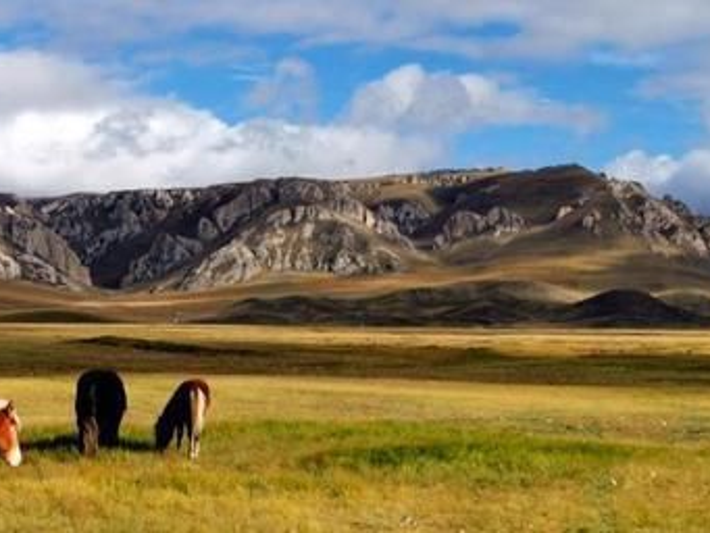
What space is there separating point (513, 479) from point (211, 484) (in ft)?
21.0

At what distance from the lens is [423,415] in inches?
1758

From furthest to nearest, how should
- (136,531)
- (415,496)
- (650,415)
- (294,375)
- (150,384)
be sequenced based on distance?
(294,375)
(150,384)
(650,415)
(415,496)
(136,531)

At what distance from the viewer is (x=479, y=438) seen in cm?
3235

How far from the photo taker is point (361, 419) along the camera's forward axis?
134ft

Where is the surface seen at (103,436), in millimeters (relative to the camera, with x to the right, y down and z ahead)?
(-5941, 4007, 30006)

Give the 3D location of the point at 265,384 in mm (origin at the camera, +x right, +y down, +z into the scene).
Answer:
(-4352, 5717, 62286)

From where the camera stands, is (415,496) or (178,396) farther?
(178,396)

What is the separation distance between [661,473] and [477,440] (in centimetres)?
517

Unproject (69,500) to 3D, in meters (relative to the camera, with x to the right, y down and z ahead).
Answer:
(-4.86, 4.00, 21.64)

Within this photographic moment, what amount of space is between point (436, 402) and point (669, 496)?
26505 mm

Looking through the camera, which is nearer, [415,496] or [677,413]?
[415,496]

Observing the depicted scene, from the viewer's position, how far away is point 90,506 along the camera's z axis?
21262 mm

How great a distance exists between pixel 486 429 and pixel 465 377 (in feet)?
140

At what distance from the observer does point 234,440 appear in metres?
33.0

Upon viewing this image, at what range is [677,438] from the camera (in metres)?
36.8

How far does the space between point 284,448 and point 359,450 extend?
277 cm

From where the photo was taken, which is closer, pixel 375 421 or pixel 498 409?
pixel 375 421

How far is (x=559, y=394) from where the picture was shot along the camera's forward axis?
206 feet

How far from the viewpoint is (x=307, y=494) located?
2371 cm

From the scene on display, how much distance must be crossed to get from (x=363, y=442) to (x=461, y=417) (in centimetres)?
1192

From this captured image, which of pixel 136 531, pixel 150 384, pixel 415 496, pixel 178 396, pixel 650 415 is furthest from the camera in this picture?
pixel 150 384

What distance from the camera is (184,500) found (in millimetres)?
22223
